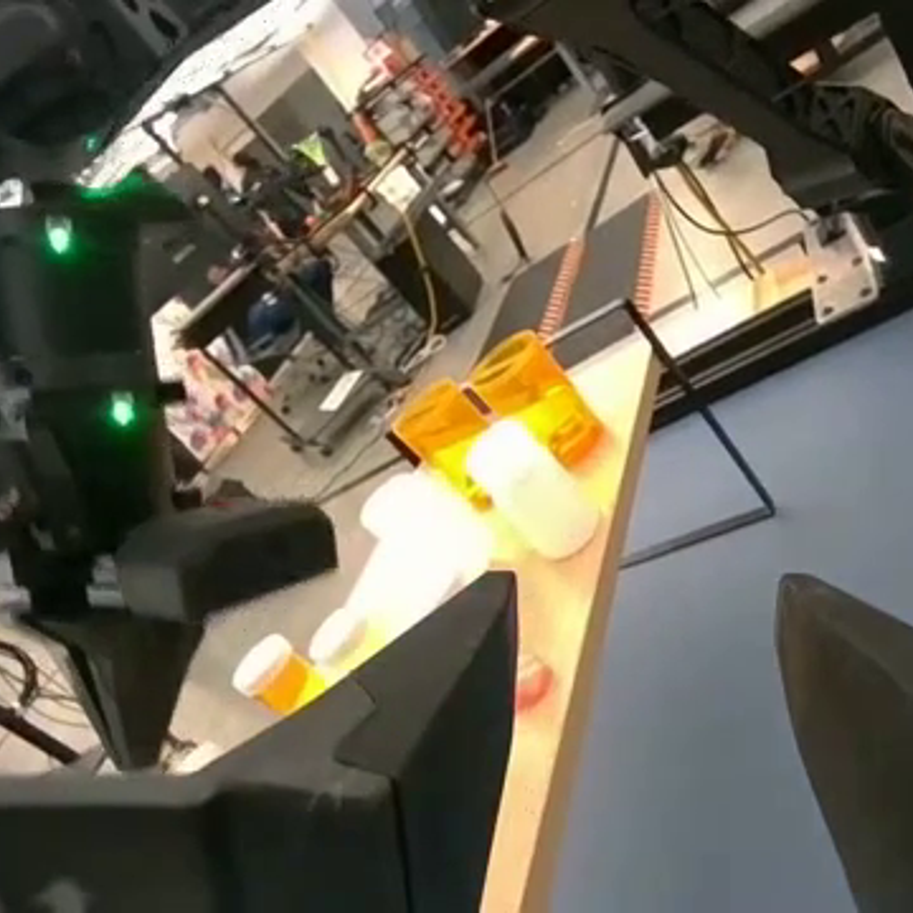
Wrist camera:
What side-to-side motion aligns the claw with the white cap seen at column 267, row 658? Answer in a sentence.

Laterally, the white cap seen at column 267, row 658 lies away from the gripper tips by 13.9 cm left.

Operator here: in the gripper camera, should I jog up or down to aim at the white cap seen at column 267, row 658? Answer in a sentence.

To face the white cap seen at column 267, row 658 head-on, the arm should shift in its camera frame down.

